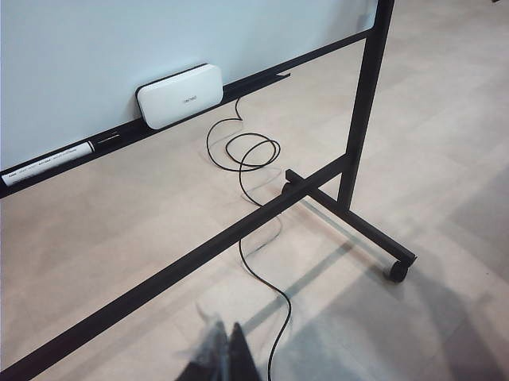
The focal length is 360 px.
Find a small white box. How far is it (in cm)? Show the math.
Location: (169, 99)
Edge pixels: (140, 111), (221, 81)
Span in the image = sqrt((221 - 140)^2 + (111 - 81)^2) = 86 px
Actual span: about 13.0 cm
Distance from the camera = focal length * actual span / span in the image = 360 * 13.0 / 86 = 54.4 cm
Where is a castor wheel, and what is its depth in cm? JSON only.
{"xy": [398, 271], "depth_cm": 106.4}
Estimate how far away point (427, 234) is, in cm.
121.8
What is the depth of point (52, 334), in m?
1.011
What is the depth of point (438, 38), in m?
2.416
